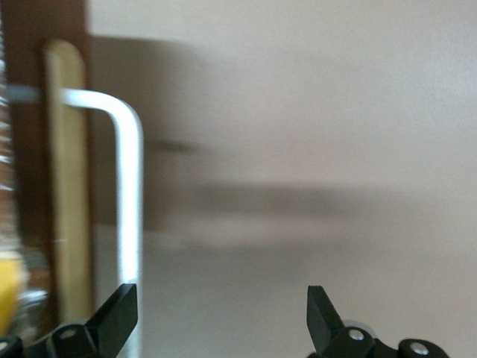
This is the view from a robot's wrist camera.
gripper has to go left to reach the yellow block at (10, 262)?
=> Yes
